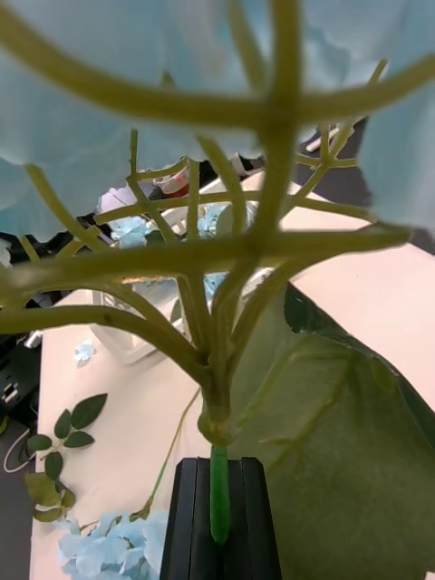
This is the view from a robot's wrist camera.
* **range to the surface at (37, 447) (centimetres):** 60
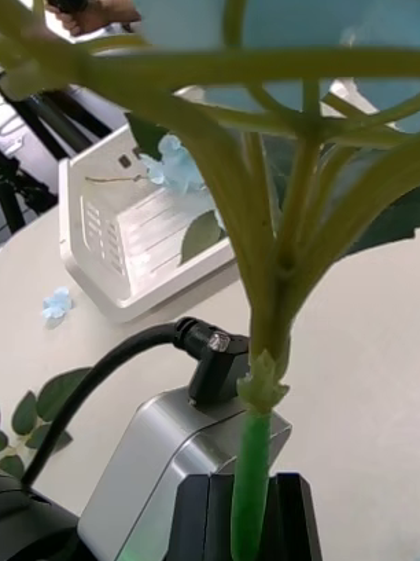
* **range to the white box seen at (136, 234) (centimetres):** 78
